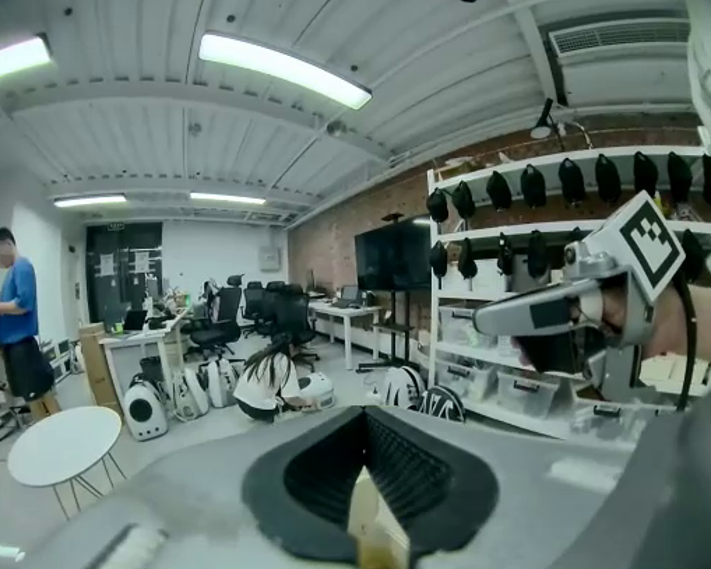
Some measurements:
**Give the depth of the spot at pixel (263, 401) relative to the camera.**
~4.2 feet.

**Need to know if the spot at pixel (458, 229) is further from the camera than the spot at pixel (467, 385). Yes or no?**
Yes.

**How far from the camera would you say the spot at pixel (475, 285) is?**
~4.3 feet.

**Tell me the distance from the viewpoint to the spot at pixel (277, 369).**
~4.6 feet.

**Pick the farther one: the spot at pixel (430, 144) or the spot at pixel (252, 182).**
The spot at pixel (252, 182).

